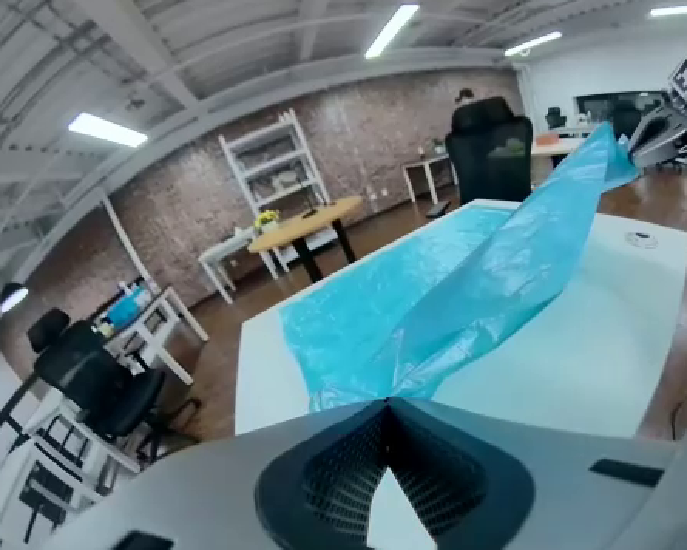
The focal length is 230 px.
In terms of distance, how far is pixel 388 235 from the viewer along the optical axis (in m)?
3.09

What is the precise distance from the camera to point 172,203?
320.9cm

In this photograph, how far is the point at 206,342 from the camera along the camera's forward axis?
97.15 inches

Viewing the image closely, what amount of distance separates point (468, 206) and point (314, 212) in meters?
1.51

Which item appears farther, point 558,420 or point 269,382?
point 269,382

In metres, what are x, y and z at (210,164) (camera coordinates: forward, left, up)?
(3.215, 2.053, 1.658)

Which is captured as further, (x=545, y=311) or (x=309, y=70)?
(x=309, y=70)

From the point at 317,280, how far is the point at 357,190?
2.61 meters

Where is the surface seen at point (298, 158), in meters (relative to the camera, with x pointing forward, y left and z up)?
(3.505, 0.741, 1.835)

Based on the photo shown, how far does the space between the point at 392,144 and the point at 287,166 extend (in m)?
1.88

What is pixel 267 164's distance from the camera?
2.90 m

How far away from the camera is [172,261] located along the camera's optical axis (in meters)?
3.46

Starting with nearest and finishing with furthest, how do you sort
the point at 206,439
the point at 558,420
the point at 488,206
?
the point at 558,420, the point at 488,206, the point at 206,439

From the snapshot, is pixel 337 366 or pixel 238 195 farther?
pixel 238 195

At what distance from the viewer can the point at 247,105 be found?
3.05 metres

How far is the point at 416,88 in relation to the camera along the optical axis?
3573 mm

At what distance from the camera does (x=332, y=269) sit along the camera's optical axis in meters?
2.82

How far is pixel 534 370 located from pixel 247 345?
1.624 ft

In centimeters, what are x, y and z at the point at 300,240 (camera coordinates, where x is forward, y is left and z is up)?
(172.2, 32.1, 25.5)

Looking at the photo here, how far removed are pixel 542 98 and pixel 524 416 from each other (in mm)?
6902

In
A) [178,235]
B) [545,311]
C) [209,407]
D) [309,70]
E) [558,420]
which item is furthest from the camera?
[178,235]

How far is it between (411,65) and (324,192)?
3062mm

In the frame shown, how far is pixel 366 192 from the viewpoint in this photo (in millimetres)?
3988
